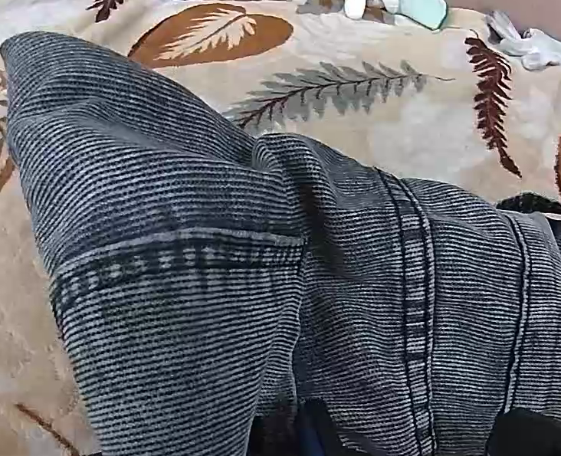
What is the distance between the camera and point (309, 329)?
approximately 127 mm

What is the distance between the camera and point (189, 392)?
approximately 80 mm

What is the distance between the camera and point (46, 396)?
approximately 188 mm

What is the distance between the camera and point (300, 408)?
approximately 114 mm

What is the distance between the camera and point (159, 345)?
approximately 78 mm

